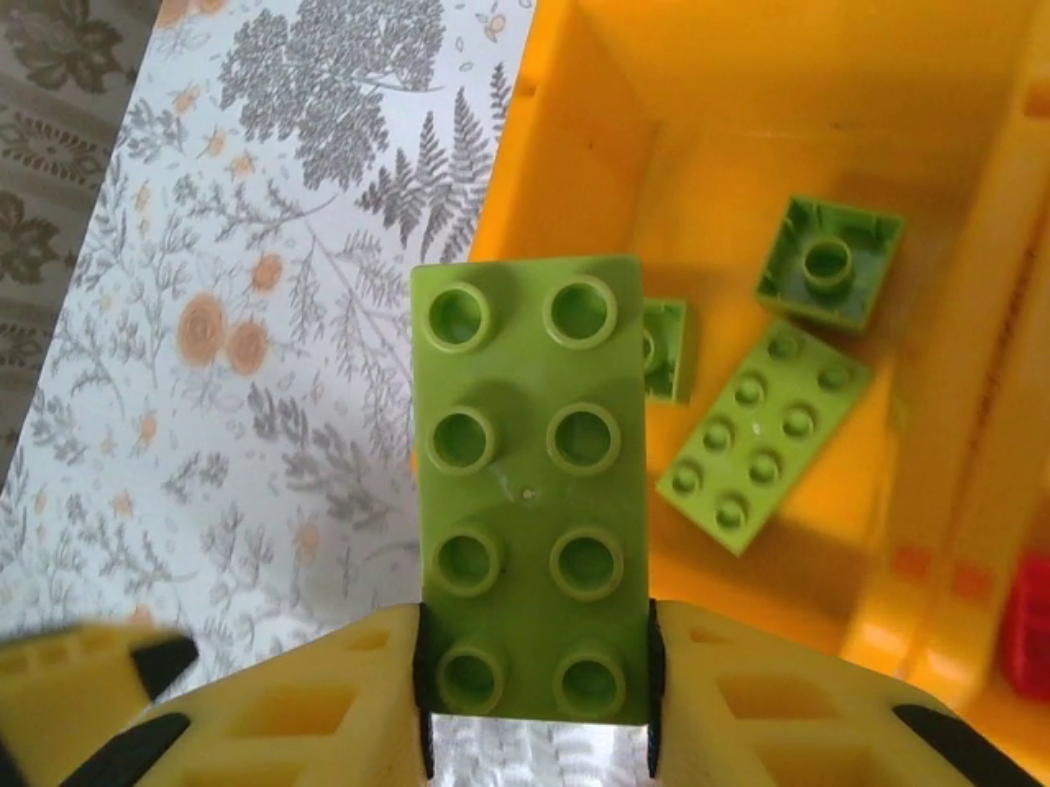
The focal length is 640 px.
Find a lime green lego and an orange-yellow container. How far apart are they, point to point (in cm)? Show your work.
Lime green lego: at (527, 359), depth: about 8.4 cm
Orange-yellow container: at (668, 123), depth: about 22.4 cm
Offset in the image plane: about 10.3 cm
Depth offset = 22.4 - 8.4 = 14.0 cm
Total distance = sqrt(offset in the image plane^2 + depth offset^2) = sqrt(10.3^2 + 14.0^2) = 17.4 cm
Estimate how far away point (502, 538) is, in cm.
8.5
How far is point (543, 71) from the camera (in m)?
0.164
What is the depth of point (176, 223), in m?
0.365
